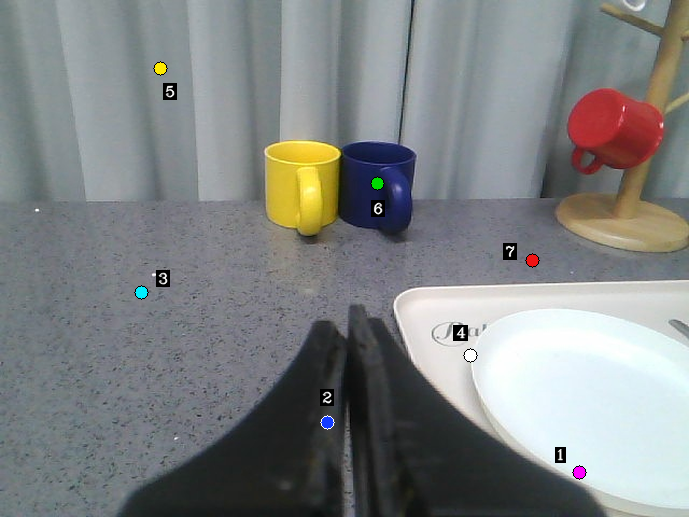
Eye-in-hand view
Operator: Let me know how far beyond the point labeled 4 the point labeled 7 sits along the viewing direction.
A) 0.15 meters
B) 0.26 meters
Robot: A
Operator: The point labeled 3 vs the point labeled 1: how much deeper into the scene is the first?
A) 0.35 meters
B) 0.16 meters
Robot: B
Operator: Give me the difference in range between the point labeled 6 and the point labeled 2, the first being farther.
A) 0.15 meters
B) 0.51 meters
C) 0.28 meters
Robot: B
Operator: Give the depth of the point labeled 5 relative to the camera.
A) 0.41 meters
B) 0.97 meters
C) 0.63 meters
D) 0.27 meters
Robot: C
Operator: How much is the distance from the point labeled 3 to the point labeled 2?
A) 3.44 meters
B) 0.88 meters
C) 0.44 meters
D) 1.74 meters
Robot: C
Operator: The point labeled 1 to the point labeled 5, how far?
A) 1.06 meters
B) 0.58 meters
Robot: B
